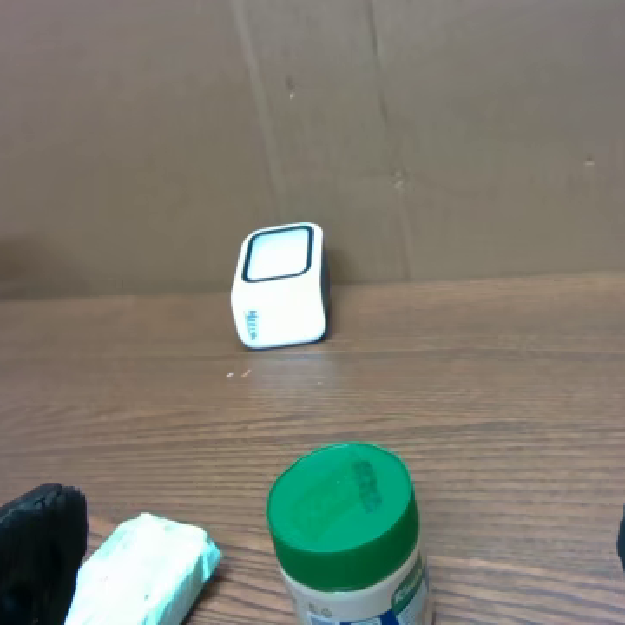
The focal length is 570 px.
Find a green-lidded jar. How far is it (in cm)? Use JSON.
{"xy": [342, 502], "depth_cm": 24.1}
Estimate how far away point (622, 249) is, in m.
0.565
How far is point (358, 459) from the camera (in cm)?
26.3
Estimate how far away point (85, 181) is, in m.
0.737
